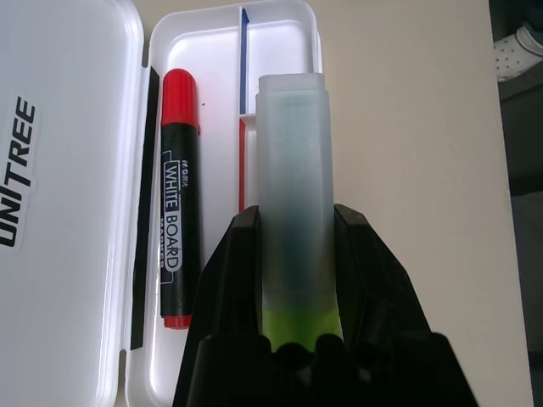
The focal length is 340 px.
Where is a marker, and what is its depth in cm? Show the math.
Pixel: (180, 167)
Opposite edges: (180, 69), (180, 328)
Apparent span = 328 - 69 = 259 px
Physical span: about 12.3 cm
Depth = focal length * physical span / apparent span = 340 * 12.3 / 259 = 16.1 cm
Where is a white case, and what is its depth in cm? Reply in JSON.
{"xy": [70, 52], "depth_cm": 13.9}
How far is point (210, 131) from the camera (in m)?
0.169
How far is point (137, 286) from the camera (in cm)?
14.9
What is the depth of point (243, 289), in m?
0.080
